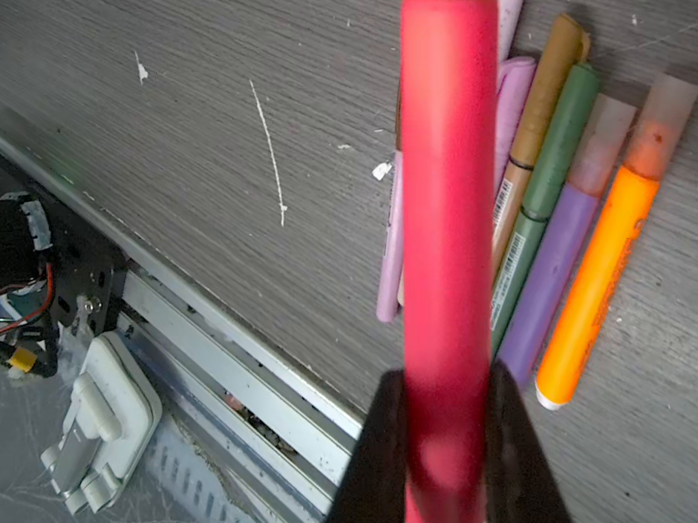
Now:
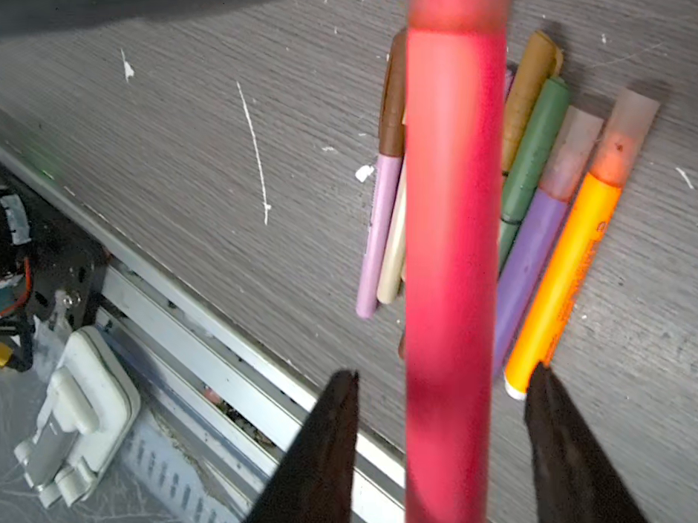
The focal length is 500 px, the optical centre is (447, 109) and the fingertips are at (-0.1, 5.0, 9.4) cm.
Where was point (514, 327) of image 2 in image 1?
[543, 332]
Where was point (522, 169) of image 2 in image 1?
[548, 162]
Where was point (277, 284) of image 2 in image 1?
[296, 288]
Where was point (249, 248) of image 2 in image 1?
[266, 251]
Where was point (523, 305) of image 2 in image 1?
[552, 308]
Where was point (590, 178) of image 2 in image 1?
[624, 171]
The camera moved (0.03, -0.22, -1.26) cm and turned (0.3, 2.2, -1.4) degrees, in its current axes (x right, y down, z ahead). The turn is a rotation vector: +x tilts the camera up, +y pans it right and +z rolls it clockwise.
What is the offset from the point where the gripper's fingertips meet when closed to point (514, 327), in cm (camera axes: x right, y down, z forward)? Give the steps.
Match in image 1: (543, 332)
Lens distortion: small
Without the rotation = (543, 332) rotated by (-0.3, -2.2, 1.4) degrees = (518, 336)
Parallax in y = 336 - 327 = 9 px, too small to triangulate
Estimated depth ≈ 21.8 cm
Right of the camera ≈ 2.9 cm
Down from the camera ≈ 8.9 cm
From the fingertips = (right, down, depth) - fingertips = (2.9, 8.9, 21.8) - (-0.1, 5.0, 9.4) = (3.0, 3.9, 12.4) cm
Between the fingers? no
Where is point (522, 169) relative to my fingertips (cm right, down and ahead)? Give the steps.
Match in image 1: (548, 162)
Lens distortion: small
Without the rotation = (548, 162) rotated by (-0.3, -2.2, 1.4) degrees = (527, 166)
Parallax in x = 527 - 522 = 5 px, too small to triangulate
Estimated depth ≈ 21.1 cm
Right of the camera = (x - centre x) × depth / focal length = (522 - 447) × 21.1 / 500 = 3.2 cm
Down from the camera = (y - centre y) × depth / focal length = (169 - 109) × 21.1 / 500 = 2.5 cm
From the fingertips = (right, down, depth) - fingertips = (3.2, 2.5, 21.1) - (-0.1, 5.0, 9.4) = (3.3, -2.5, 11.7) cm
Between the fingers? no
